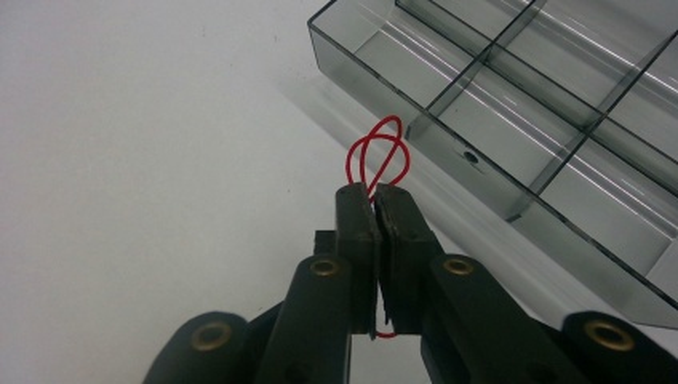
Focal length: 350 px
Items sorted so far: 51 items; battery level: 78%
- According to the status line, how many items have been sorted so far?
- 51 items
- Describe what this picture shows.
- A black gripper holds a looped red wire or cord over a white surface, next to a clear plastic container divided into compartments.
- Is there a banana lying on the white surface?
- No, there is no banana in view.
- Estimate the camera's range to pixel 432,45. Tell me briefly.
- Looks like 19.2 centimetres.
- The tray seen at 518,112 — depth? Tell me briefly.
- I'd estimate 17.6 centimetres.
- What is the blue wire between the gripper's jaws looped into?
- The wire is actually red rather than blue, and it is bent into overlapping loops.
